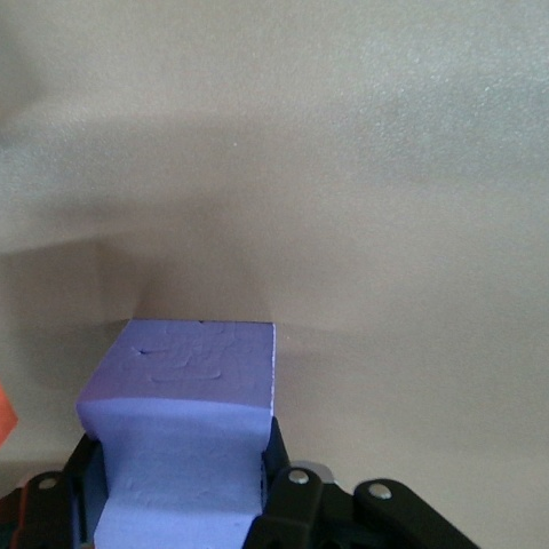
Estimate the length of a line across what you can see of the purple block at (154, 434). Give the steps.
Actual span ≈ 5.3 cm
Endpoints: (89, 433), (268, 437)
Span in the image = √((268 − 89)² + (437 − 433)²) = 179 px
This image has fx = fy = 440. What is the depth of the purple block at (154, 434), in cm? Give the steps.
Distance from the camera = focal length × actual span / span in the image = 440 × 5.3 / 179 = 13.0 cm
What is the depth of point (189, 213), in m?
0.168
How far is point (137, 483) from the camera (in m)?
0.136
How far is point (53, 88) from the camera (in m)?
0.159
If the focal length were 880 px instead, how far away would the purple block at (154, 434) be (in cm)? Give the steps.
Distance from the camera = focal length × actual span / span in the image = 880 × 5.3 / 179 = 26.1 cm
